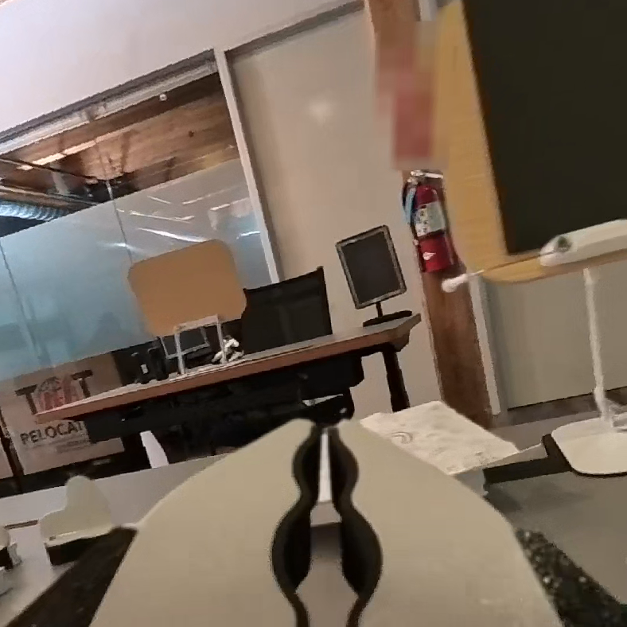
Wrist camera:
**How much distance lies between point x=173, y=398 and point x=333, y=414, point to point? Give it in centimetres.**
approx 81.3 cm

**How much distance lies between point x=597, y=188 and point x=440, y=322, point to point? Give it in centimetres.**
approx 214.1 cm

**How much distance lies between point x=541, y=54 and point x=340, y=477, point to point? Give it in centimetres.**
approx 51.6 cm

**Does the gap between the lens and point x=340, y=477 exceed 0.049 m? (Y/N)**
Y

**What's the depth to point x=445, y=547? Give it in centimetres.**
I'd estimate 8.7 cm.

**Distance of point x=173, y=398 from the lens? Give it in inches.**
Roughly 81.8 in from the viewpoint.

